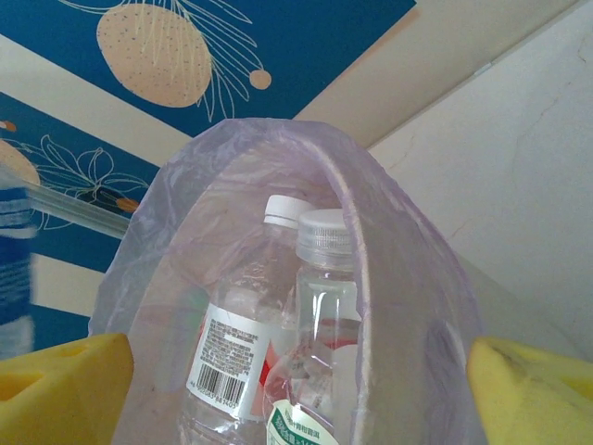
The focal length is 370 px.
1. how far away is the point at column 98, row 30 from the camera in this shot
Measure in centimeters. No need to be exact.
52 centimeters
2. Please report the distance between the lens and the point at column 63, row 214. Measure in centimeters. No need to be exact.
86 centimeters
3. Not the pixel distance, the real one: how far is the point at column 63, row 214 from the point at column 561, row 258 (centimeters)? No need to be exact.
96 centimeters
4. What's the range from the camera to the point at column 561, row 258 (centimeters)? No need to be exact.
34 centimeters
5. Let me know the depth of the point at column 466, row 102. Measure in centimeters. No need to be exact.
50 centimeters
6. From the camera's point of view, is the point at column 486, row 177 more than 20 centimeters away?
yep
